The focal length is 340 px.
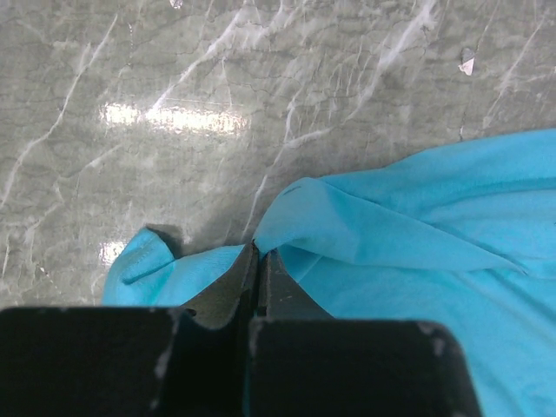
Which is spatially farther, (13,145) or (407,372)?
(13,145)

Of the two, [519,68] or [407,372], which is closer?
[407,372]

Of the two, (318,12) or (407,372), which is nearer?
(407,372)

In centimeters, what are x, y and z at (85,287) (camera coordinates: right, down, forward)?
(-12.1, 4.8, 21.4)

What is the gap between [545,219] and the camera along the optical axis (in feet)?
0.70

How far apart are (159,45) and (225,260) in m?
0.13

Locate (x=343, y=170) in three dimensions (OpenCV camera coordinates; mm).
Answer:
(42, -25, 213)

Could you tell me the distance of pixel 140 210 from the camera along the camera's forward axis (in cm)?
20.8

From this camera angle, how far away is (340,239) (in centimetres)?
19.6

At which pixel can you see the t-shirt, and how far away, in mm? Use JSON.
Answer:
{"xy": [417, 226], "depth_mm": 208}

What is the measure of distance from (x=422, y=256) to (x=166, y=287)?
0.518 feet

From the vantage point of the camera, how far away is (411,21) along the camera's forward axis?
200mm

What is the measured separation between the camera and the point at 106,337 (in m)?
0.03

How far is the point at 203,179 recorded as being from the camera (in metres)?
0.21

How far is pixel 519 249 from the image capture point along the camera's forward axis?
0.708ft

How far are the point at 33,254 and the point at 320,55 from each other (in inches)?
8.37

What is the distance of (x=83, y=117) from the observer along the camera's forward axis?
0.20 metres

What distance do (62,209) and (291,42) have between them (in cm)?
17.0
